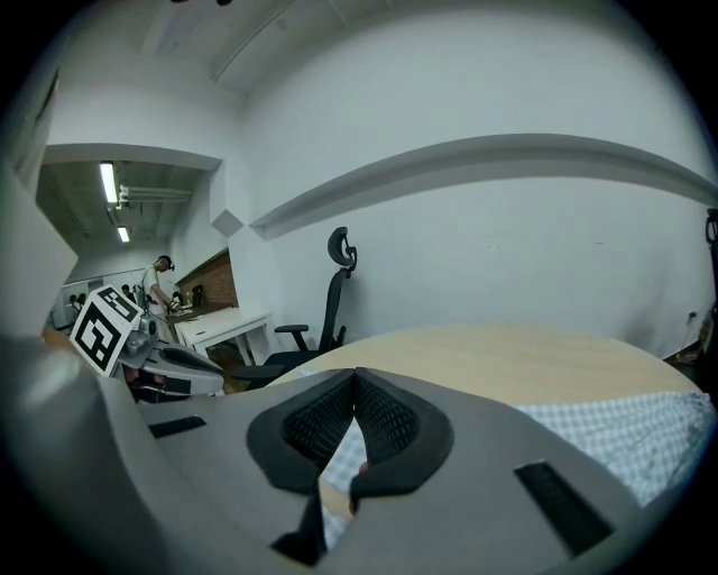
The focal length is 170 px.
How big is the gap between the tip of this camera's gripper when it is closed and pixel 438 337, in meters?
0.49

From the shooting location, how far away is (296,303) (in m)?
1.33

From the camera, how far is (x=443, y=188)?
0.74 meters

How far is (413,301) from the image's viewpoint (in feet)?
2.98

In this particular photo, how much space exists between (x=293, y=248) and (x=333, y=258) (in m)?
0.71

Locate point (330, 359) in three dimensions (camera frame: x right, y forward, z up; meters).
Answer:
(-0.072, 0.479, -0.228)

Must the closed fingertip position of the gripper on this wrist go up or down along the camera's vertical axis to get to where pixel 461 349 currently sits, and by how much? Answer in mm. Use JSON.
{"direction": "down", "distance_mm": 127}

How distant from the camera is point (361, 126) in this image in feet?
2.38

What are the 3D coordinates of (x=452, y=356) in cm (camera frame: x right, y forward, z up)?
(25.1, 38.2, -18.8)

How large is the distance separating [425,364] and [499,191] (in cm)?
86.4

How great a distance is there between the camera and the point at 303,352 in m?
1.08

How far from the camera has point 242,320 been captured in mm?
1010

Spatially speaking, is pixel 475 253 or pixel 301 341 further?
pixel 301 341

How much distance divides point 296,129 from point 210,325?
1.49m

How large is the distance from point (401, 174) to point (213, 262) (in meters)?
2.69

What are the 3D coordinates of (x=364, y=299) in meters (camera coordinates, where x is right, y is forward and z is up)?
(0.058, 1.047, -0.099)

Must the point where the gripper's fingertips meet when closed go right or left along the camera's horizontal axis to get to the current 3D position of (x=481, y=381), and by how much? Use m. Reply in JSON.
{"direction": "right", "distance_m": 0.266}

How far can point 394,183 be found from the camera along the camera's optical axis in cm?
84.7

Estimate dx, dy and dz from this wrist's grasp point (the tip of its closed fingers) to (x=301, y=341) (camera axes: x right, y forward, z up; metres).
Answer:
(-0.371, 1.037, -0.363)

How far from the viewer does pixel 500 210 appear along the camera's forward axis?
0.63 m

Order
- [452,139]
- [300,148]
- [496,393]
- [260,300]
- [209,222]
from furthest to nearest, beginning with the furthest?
[209,222], [260,300], [300,148], [452,139], [496,393]

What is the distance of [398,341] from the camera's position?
524 millimetres

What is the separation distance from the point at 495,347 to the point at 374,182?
955mm

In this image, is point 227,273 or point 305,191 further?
point 227,273

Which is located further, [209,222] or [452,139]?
[209,222]

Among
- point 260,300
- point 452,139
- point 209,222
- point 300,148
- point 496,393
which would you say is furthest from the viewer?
point 209,222

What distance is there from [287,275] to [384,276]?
793 millimetres
